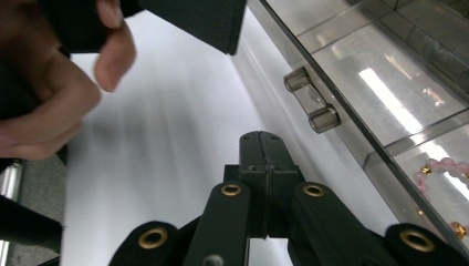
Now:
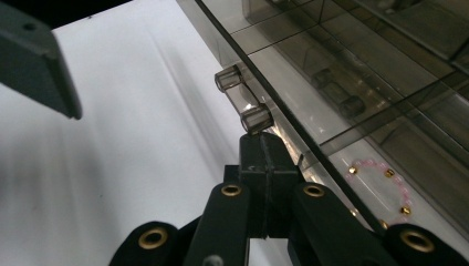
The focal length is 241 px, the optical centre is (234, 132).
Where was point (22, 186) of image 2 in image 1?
[131, 137]
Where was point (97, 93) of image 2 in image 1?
[192, 62]
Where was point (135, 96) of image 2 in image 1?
[227, 66]
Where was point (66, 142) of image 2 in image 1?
[166, 103]
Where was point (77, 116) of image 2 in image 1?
[232, 50]
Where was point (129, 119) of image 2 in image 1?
[222, 85]
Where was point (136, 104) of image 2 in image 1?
[228, 73]
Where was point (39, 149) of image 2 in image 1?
[143, 107]
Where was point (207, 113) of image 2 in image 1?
hidden
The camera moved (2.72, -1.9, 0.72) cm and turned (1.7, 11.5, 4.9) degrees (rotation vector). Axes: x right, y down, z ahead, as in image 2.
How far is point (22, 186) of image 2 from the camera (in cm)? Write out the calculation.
In image 1: (131, 137)
Lens distortion: small
Corrected for the turn = (131, 137) rotated by (-1.7, -11.5, -4.9) degrees = (69, 157)
Disparity in x = 69 - 22 = 47 px
Pixels from centre = 69 - 234 = -165 px
Depth = (focal length * move right - pixels from centre * move ahead) / disparity = (241 * 2.72 - (-165) * 0.72) / 47 = (655.52 - (-118.8)) / 47 = 774.32 / 47 = 16.5 cm
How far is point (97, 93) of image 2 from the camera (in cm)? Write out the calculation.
In image 1: (192, 62)
Lens distortion: small
Corrected for the turn = (192, 62) rotated by (-1.7, -11.5, -4.9) degrees = (134, 72)
Disparity in x = 134 - 97 = 37 px
Pixels from centre = 134 - 234 = -100 px
Depth = (focal length * move right - pixels from centre * move ahead) / disparity = (241 * 2.72 - (-100) * 0.72) / 37 = (655.52 - (-72)) / 37 = 727.52 / 37 = 19.7 cm
